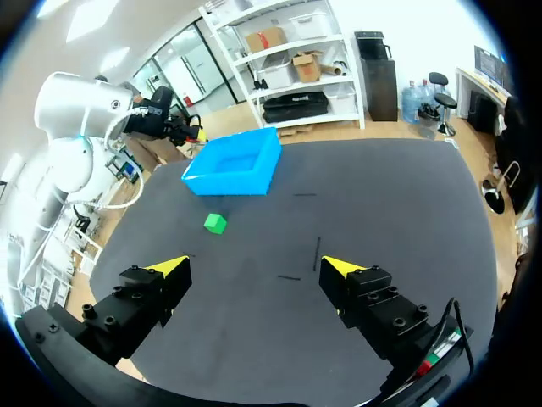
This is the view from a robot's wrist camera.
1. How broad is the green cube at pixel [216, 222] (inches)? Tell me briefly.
It measures about 1.7in.
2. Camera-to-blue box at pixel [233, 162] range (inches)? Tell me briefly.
20.4in or so.
